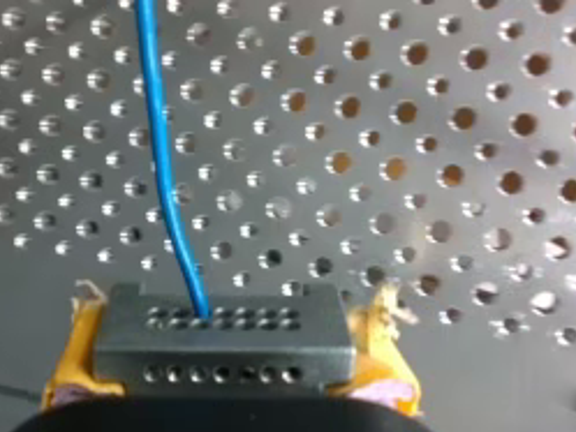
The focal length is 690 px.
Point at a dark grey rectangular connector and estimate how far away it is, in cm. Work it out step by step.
Pixel: (271, 347)
Endpoints: (98, 339), (350, 339)
Size in the image = 350 - 98 = 252 px
True size ≈ 4.2 cm
Distance from the camera = focal length · true size / size in the image = 690 · 4.2 / 252 = 11.5 cm
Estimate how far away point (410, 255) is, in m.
0.258
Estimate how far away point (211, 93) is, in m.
0.266
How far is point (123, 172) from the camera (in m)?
0.282
